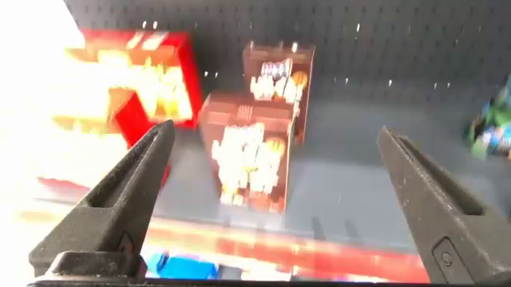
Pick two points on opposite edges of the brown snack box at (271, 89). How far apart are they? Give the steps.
True span: about 8.5 cm
Opposite edges: (249, 87), (308, 94)
Apparent span = sqrt((308 - 249)^2 + (94 - 87)^2) = 59 px
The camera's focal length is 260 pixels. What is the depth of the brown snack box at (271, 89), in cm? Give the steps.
Distance from the camera = focal length * true span / apparent span = 260 * 8.5 / 59 = 37.5 cm
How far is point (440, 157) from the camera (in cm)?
39.8
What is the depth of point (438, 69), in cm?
40.6
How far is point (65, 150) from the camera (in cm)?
34.9
